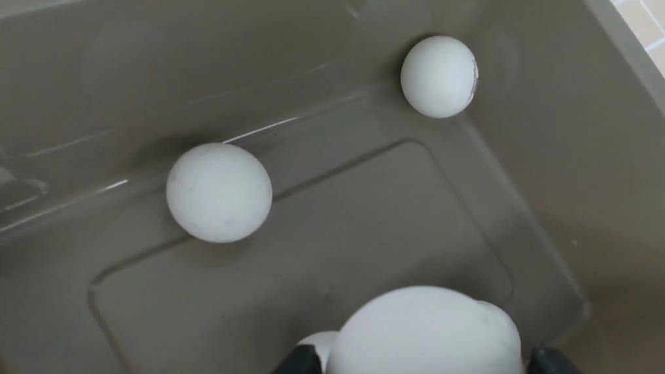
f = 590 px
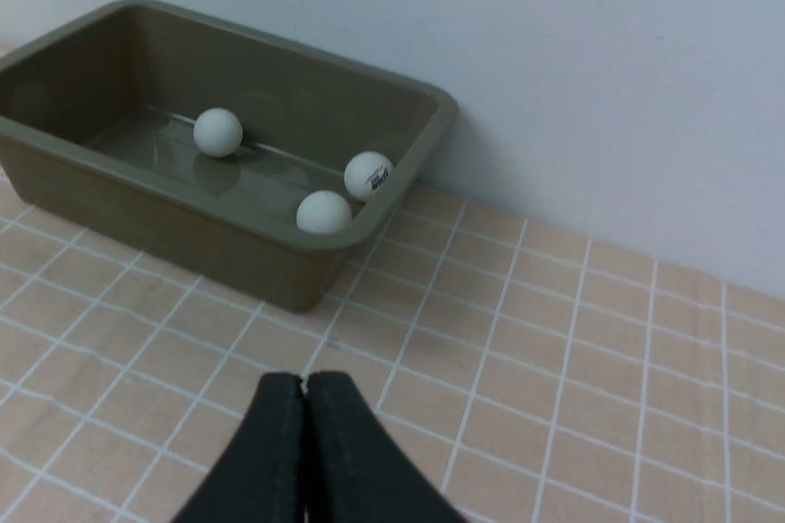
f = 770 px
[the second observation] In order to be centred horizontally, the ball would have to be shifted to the right.
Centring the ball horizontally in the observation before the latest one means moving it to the right.
